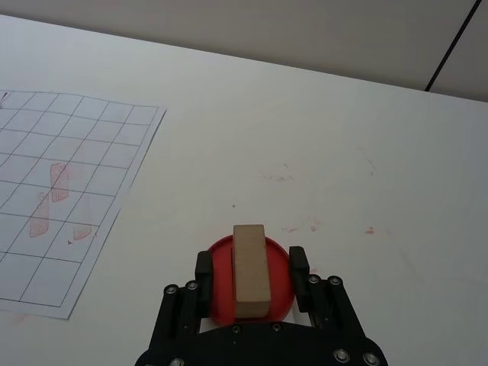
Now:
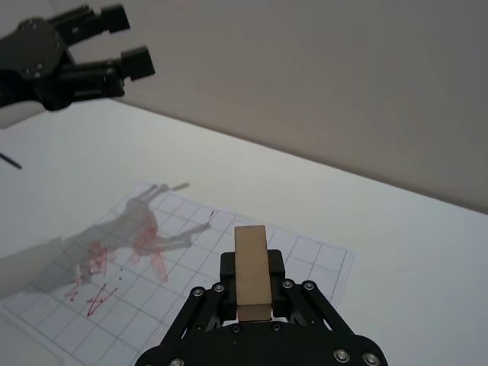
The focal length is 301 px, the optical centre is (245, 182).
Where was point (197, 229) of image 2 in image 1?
out of view
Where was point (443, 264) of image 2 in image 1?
[249, 100]
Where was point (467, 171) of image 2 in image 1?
[264, 17]
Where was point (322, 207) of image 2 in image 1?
[138, 73]
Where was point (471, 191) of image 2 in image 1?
[273, 39]
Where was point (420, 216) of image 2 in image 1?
[233, 68]
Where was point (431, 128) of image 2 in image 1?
out of view
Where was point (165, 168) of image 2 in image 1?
out of view
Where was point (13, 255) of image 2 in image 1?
out of view
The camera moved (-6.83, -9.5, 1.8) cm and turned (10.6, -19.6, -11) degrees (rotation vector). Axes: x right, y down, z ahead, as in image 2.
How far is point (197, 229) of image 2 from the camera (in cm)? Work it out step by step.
In image 1: out of view, so can't triangulate
Estimated depth ≈ 33.9 cm
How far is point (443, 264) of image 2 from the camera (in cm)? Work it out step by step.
In image 1: (249, 100)
Lens distortion: small
Without the rotation = (249, 100) rotated by (-10.6, 19.6, 11) degrees = (366, 167)
Disparity in y = 167 − 264 = -97 px
Pixels from centre = 167 − 182 = -15 px
Depth = (focal length × move down − pixels from centre × move ahead) / disparity = (301 × (-9.5) − (-15) × 1.8) / (-97) = (-2859.5 − (-27)) / (-97) = -2832.5 / (-97) = 29.2 cm
